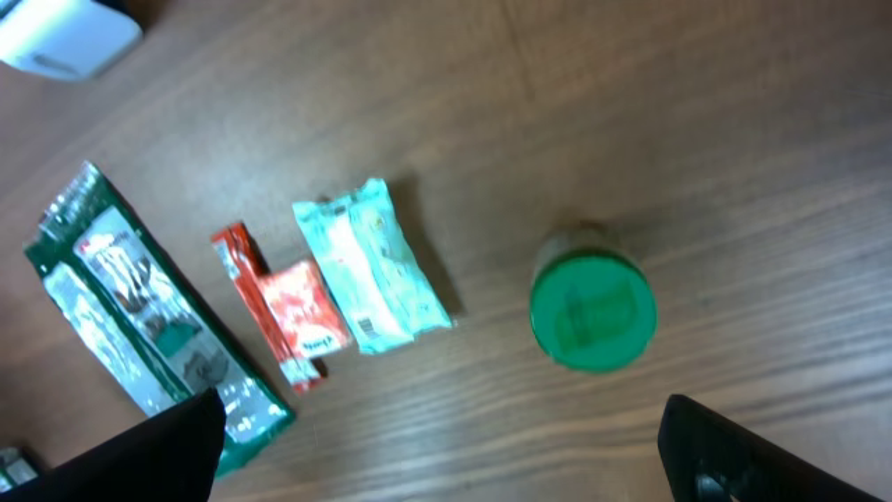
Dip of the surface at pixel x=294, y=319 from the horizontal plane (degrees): 4
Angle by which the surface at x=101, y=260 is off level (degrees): 7
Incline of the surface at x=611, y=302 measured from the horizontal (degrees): 2
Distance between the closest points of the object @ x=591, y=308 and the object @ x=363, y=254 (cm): 7.3
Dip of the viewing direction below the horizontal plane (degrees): 70
